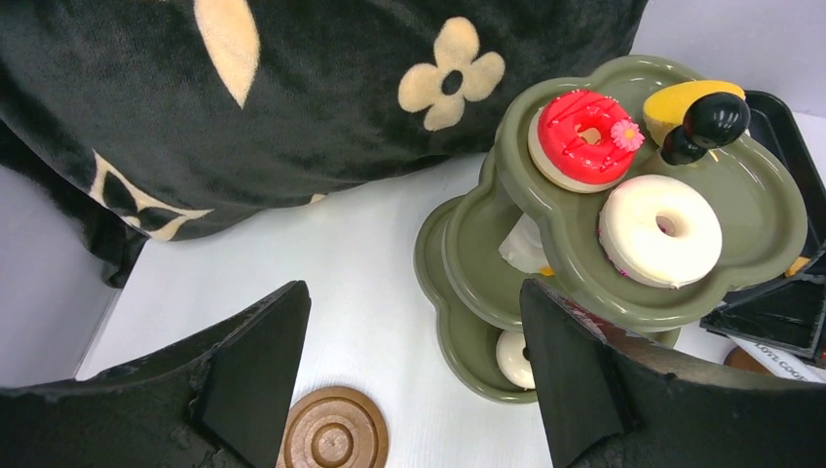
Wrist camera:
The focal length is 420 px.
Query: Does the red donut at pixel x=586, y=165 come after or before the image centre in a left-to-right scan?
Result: after
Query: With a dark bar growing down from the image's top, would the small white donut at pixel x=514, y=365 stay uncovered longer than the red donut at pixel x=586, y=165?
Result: yes
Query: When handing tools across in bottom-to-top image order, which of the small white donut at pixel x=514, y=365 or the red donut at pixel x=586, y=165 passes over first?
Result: the small white donut
